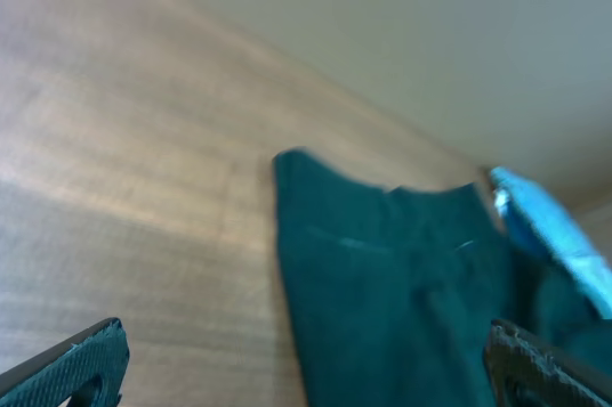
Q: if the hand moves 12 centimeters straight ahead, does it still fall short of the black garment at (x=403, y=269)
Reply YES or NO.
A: YES
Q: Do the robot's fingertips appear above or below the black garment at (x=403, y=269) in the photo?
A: below
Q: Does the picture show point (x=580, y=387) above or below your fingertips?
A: below
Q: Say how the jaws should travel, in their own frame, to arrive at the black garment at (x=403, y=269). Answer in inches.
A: right 4.0 inches, then down 6.5 inches, then forward 10.1 inches
